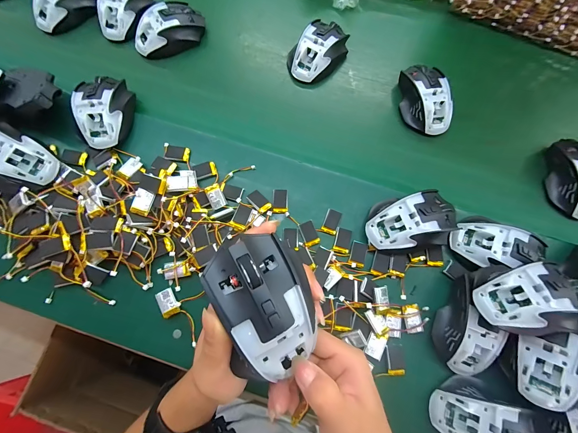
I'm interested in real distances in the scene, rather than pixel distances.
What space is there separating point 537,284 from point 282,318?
0.28 meters

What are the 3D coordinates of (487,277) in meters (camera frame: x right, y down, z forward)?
(0.219, 0.067, 0.297)

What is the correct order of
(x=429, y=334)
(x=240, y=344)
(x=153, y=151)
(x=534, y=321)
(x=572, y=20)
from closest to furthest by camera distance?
1. (x=240, y=344)
2. (x=534, y=321)
3. (x=429, y=334)
4. (x=153, y=151)
5. (x=572, y=20)

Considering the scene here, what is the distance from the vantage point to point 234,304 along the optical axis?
17.1 centimetres

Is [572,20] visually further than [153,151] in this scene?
Yes

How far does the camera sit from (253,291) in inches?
6.72

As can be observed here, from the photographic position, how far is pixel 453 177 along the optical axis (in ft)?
1.33

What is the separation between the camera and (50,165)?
35.1cm

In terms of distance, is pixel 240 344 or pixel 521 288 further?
pixel 521 288

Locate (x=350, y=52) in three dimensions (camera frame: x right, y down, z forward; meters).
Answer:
(0.106, -0.282, 0.462)

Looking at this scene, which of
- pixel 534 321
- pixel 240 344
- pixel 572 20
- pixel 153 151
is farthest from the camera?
pixel 572 20

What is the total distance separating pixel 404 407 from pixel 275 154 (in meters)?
0.37

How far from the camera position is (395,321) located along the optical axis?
12.76 inches

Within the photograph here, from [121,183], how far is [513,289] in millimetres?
489

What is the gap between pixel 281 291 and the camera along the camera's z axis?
17.9 centimetres

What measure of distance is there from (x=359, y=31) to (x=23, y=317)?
1.52 m

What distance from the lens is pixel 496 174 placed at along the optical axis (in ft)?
1.32

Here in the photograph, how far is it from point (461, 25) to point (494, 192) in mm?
311

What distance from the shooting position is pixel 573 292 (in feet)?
0.91

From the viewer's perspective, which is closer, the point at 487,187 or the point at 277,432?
the point at 277,432

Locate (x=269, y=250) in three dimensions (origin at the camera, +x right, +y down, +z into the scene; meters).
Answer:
(-0.013, 0.024, 0.186)

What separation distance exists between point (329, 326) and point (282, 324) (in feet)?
0.53

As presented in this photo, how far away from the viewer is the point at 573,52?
1.511ft
